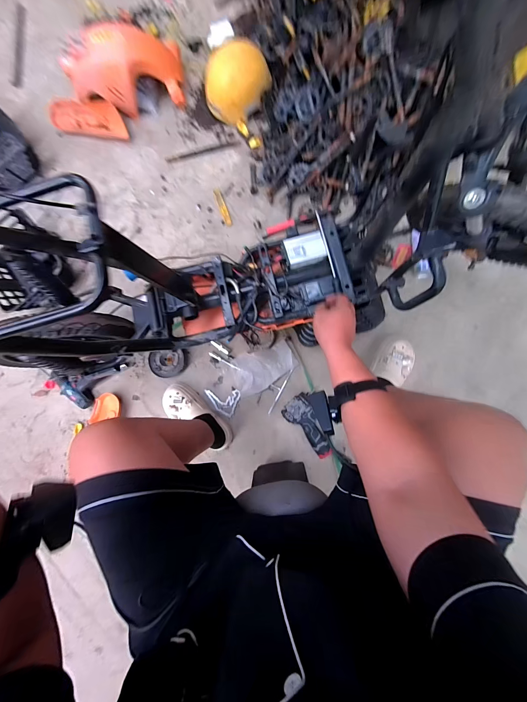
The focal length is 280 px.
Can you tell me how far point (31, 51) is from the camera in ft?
4.39

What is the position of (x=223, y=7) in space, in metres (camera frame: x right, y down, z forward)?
(-0.177, -1.521, 1.236)

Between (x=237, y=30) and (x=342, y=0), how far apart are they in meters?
0.46

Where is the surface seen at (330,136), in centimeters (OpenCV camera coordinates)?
(23.4, -75.1, 97.9)

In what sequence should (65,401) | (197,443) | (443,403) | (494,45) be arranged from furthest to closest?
1. (65,401)
2. (197,443)
3. (443,403)
4. (494,45)

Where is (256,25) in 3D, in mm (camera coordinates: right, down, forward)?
(-27, -1310, 1124)

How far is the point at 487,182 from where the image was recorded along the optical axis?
0.38m

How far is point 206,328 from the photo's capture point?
32.99 inches

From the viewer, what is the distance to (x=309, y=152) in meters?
1.00

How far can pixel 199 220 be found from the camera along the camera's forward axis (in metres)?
1.10

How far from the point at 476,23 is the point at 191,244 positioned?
3.272ft

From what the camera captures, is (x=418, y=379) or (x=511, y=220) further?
(x=418, y=379)

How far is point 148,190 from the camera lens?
3.809 feet

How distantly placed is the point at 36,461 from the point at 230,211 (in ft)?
3.97

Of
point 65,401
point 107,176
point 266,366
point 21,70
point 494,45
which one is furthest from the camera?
point 21,70

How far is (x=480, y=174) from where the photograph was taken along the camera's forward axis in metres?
0.39

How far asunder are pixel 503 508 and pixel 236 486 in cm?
78.5

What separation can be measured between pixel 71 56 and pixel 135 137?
28.6cm

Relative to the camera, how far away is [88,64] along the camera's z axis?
103.9 cm

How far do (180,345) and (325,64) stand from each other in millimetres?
1061

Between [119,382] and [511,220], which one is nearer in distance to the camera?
[511,220]

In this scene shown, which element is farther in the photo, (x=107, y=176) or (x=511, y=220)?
(x=107, y=176)

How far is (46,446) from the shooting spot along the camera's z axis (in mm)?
1080
